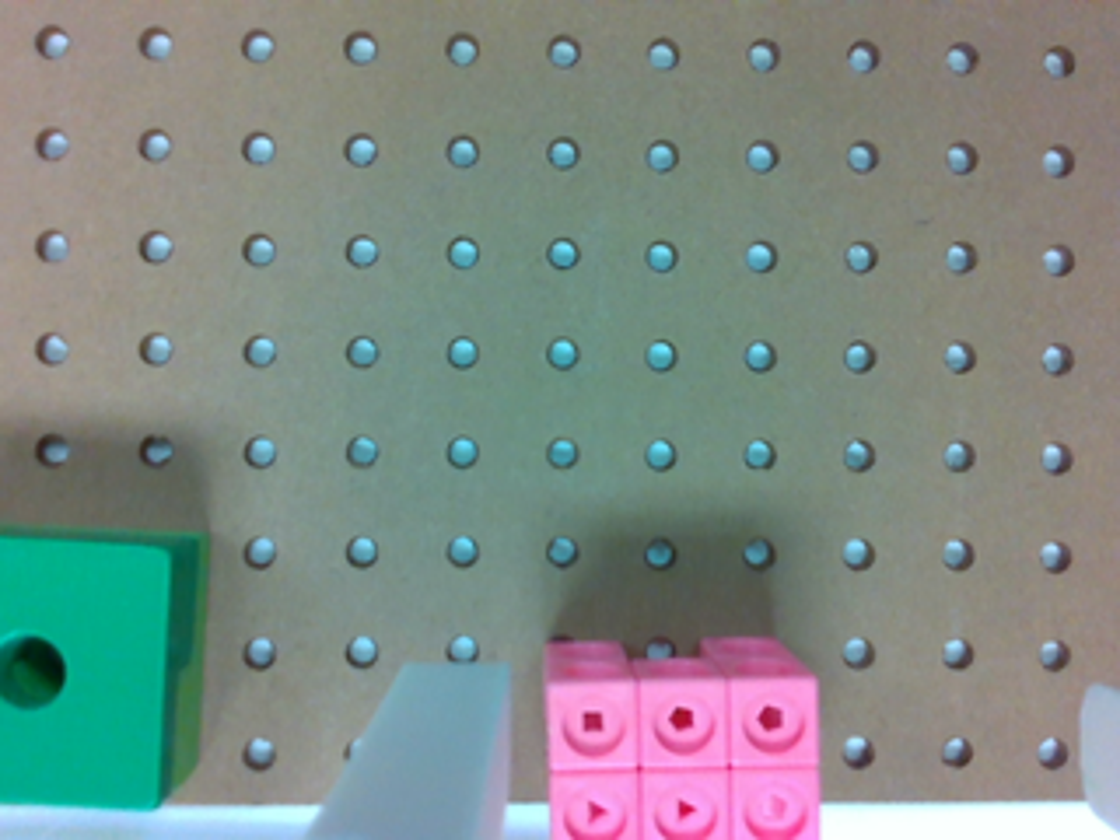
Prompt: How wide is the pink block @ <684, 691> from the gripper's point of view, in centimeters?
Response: 1.8cm

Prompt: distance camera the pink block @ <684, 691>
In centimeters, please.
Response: 23.4cm

